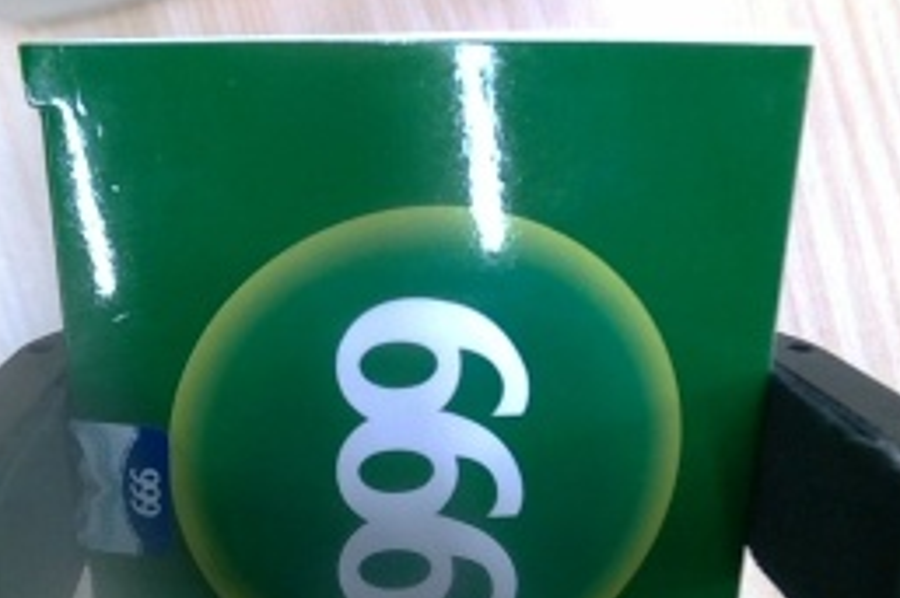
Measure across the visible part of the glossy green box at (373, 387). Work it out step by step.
Physical size ≈ 7.3 cm
Opposite edges: (70, 389), (760, 385)
Apparent size = √((760 − 70)² + (389 − 385)²) = 690 px
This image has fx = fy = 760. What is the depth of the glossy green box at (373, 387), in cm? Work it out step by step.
Depth = focal length × physical size / apparent size = 760 × 7.3 / 690 = 8.0 cm
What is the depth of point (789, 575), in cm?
8.0
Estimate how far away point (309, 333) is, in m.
0.077
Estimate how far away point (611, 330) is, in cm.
7.7
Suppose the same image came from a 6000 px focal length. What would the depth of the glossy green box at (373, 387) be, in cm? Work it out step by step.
Depth = focal length × physical size / apparent size = 6000 × 7.3 / 690 = 63.5 cm
